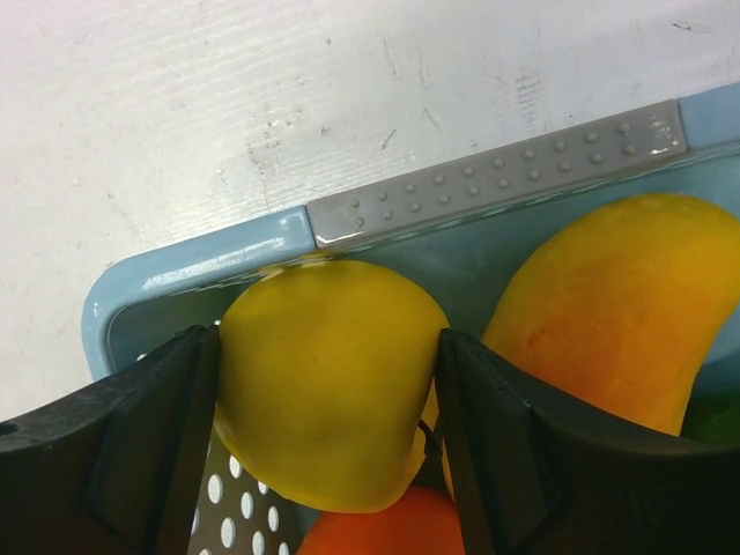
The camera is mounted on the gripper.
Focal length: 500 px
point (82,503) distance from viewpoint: 65 mm
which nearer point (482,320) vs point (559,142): point (559,142)
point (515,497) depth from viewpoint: 86 mm
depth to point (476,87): 186 mm
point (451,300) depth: 194 mm
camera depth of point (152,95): 197 mm
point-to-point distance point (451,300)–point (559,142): 95 mm
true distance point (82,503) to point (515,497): 67 mm
